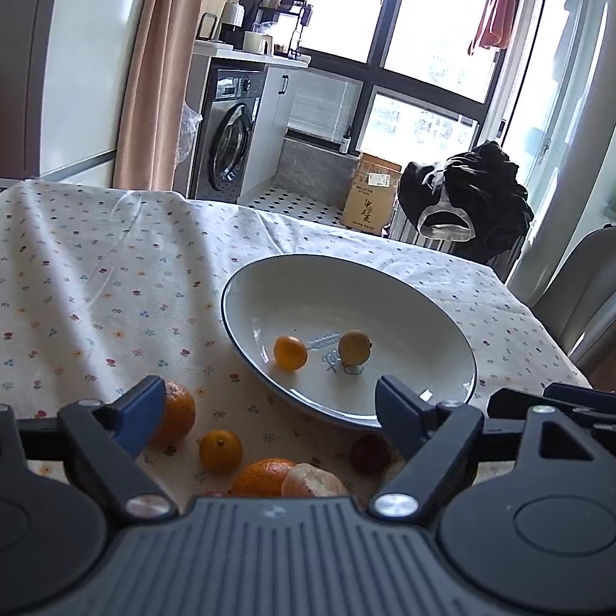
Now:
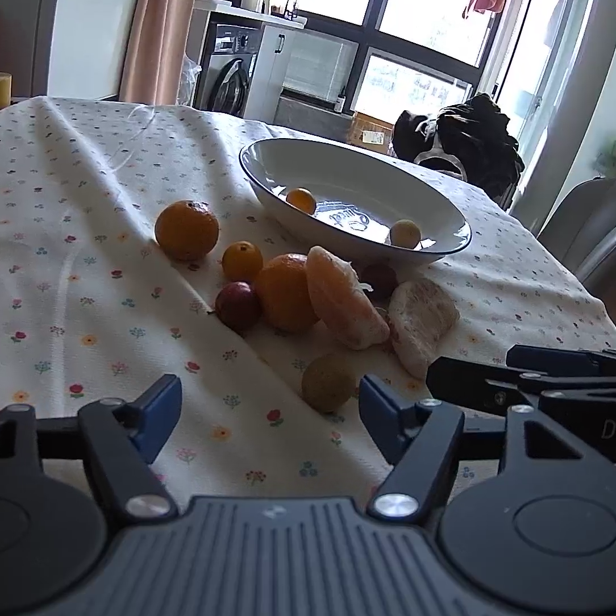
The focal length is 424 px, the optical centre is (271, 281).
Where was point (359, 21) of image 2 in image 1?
[364, 58]
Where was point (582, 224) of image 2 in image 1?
[593, 275]
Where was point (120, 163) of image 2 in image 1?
[97, 291]
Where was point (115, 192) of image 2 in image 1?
[86, 349]
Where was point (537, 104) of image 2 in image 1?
[546, 144]
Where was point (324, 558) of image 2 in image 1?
on the gripper
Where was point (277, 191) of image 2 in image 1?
[266, 329]
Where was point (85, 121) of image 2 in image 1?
[65, 221]
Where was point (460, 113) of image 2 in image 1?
[467, 163]
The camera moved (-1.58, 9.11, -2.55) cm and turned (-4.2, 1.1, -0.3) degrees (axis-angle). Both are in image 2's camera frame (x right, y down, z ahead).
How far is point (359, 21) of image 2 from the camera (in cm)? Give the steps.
In image 1: (364, 58)
Lens distortion: too large to triangulate
Estimated depth ≈ 243.1 cm
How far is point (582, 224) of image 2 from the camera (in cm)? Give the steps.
In image 1: (593, 275)
Lens distortion: too large to triangulate
Estimated depth ≈ 103.5 cm
